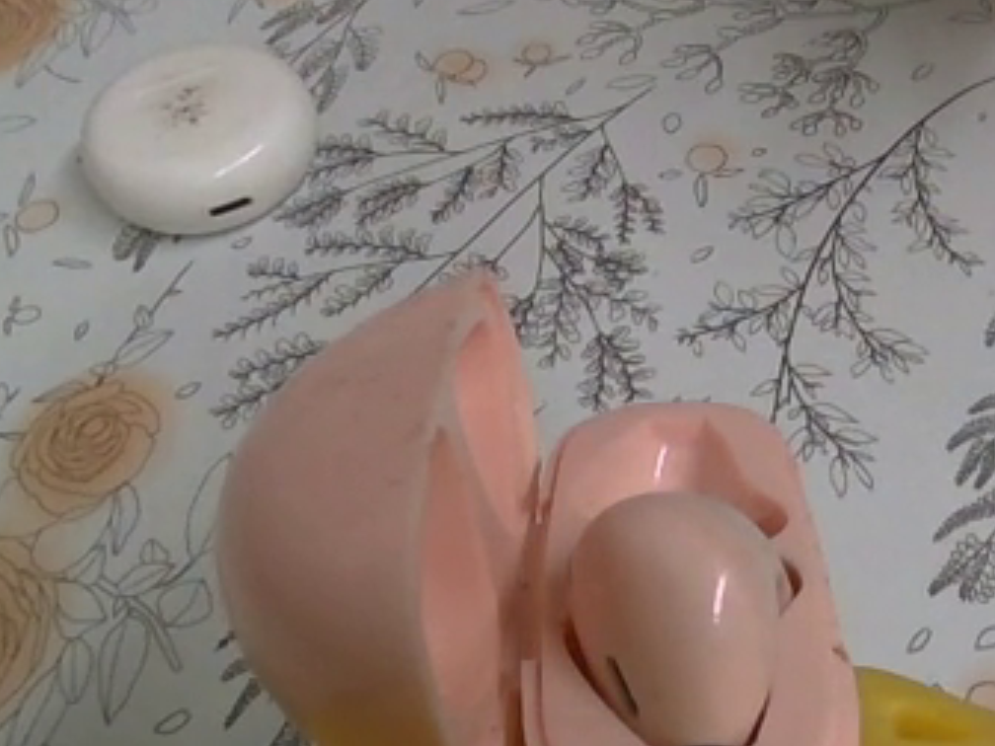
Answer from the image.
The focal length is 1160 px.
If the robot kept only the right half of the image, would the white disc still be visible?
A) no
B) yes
A

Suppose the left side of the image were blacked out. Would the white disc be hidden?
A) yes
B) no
A

